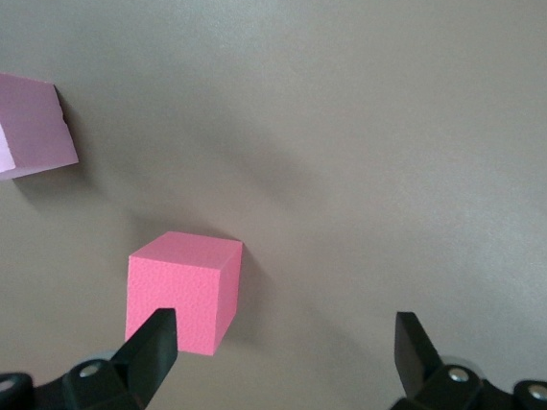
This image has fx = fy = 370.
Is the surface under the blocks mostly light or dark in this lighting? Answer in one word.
Light
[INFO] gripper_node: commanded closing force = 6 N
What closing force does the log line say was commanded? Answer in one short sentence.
The commanded closing force was 6 N.
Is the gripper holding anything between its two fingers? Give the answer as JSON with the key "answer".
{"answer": "no"}
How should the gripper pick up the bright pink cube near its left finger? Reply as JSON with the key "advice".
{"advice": "Line the fingers up with two opposite sides of the cube, then close them gently so it isn't dented or knocked away."}
Which direction, left or right, aligns the end effector with the pink block located at 183,289? Return JSON.
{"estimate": "left"}
Please tell me the depth of the pink block located at 183,289 as seen from the camera. (in millimetres) Return JSON.
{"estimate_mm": 233}
